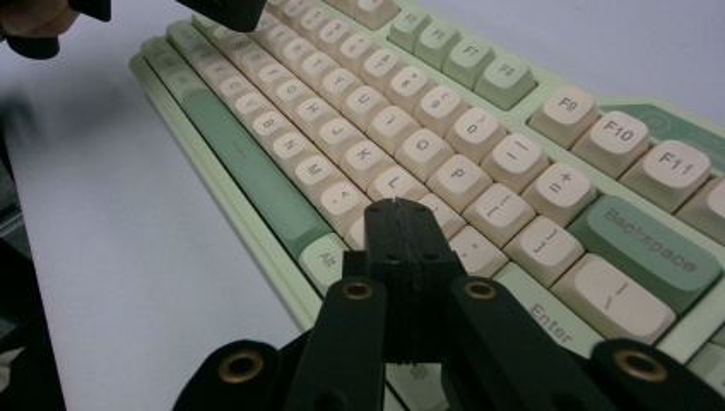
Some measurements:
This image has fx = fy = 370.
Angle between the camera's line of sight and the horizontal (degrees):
57
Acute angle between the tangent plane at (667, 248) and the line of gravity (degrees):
85
